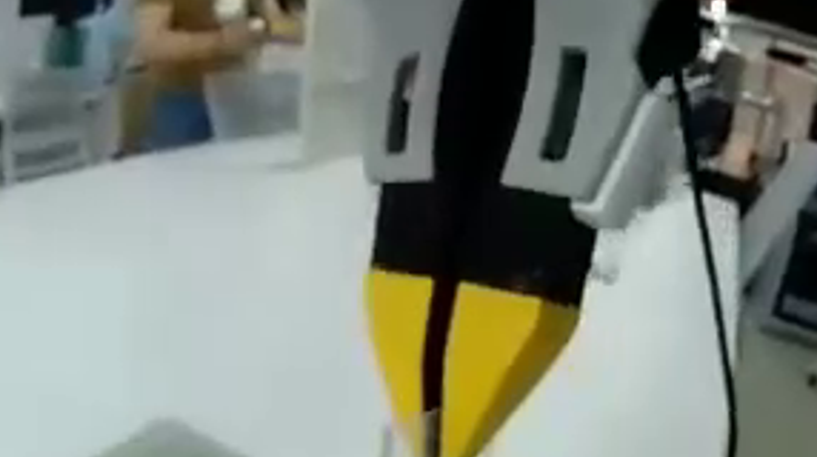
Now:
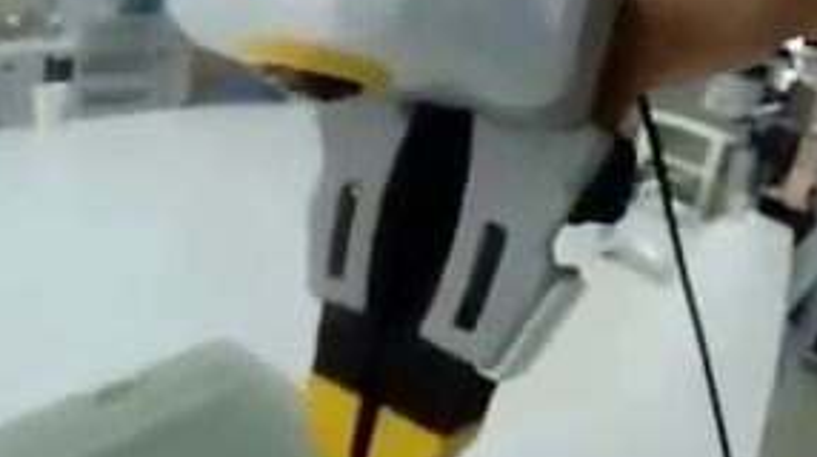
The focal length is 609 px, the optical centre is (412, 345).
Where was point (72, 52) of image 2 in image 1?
[1, 114]
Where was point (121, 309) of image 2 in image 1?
[66, 392]
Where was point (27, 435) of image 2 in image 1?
out of view
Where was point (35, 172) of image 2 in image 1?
out of view
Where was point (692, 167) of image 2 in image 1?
hidden
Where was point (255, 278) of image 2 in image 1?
[196, 340]
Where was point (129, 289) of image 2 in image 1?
[73, 368]
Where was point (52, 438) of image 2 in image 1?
out of view
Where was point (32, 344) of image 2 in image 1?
out of view
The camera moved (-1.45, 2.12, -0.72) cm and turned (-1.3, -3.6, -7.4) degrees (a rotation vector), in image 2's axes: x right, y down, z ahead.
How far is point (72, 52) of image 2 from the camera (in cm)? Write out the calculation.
Match in image 1: (1, 114)
Lens distortion: too large to triangulate
Depth by eye ~ 232.6 cm
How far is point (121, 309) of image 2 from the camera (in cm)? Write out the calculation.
Match in image 1: (66, 392)
Lens distortion: too large to triangulate
Depth by eye ~ 43.4 cm
